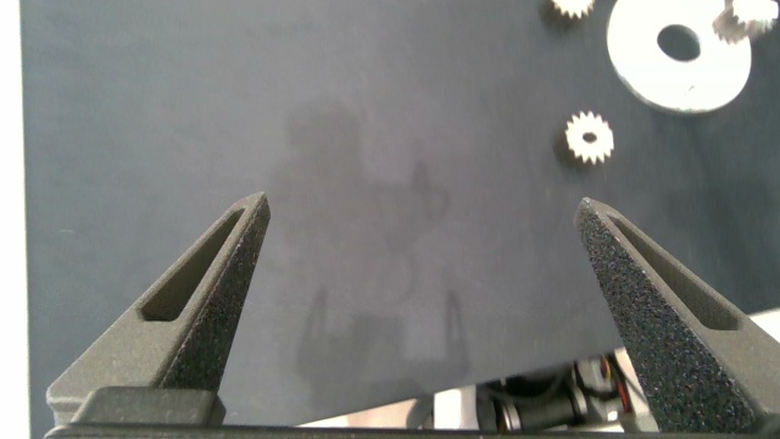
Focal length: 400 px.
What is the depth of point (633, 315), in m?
0.10
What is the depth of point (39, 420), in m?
0.29
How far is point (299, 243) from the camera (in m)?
0.33
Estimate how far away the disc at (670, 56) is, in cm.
38.6
